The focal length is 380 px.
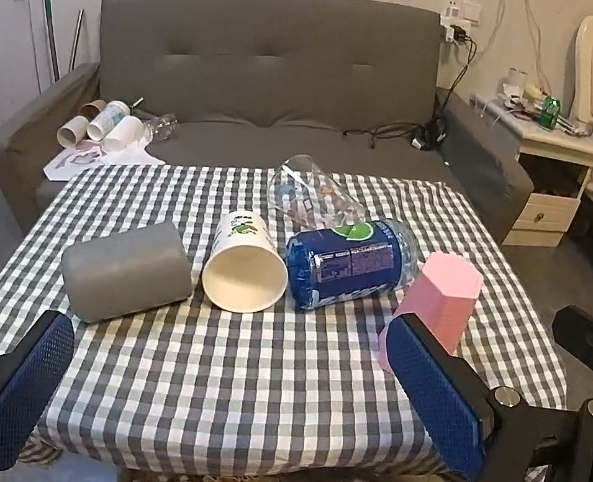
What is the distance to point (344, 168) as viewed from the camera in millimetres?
1034

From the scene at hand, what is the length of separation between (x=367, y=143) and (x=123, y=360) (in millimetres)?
1047

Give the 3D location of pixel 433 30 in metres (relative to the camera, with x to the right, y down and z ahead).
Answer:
(0.497, -0.689, 1.103)

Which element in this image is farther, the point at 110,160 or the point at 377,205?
the point at 110,160

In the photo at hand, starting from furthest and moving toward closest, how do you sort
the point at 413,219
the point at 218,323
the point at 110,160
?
the point at 110,160 > the point at 413,219 > the point at 218,323

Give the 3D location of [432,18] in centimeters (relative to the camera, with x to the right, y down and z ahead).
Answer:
(49.7, -72.7, 108.4)

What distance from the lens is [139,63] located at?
1.097 m

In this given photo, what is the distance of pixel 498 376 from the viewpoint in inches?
12.04

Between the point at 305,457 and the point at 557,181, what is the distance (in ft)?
5.064

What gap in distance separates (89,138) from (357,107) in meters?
0.871

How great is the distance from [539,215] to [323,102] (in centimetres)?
95.0

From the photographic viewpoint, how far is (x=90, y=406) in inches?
9.36

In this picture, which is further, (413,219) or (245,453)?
(413,219)

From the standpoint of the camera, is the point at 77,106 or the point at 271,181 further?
the point at 77,106

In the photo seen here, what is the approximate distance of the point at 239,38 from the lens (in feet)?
3.581

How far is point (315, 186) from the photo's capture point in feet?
1.357

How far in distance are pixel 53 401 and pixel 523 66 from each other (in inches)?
68.90

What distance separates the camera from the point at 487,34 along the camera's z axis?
1.193 metres

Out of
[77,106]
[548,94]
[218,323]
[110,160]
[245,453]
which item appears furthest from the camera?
[548,94]

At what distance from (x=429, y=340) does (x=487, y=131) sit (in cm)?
112.8

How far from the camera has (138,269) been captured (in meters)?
0.285

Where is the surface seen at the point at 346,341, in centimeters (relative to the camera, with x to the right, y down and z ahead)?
(4.5, 8.9, 32.8)

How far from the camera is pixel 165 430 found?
238 mm
